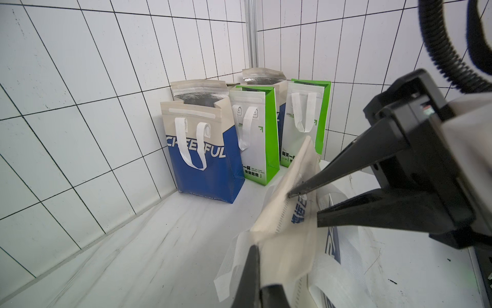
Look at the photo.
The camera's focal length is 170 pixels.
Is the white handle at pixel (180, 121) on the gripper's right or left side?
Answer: Left.
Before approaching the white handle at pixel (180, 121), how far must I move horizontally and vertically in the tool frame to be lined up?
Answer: Left: 0.188 metres, then down: 0.037 metres.
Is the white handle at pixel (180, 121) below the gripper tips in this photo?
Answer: No.
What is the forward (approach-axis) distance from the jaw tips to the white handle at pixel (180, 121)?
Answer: Approx. 0.362 metres.
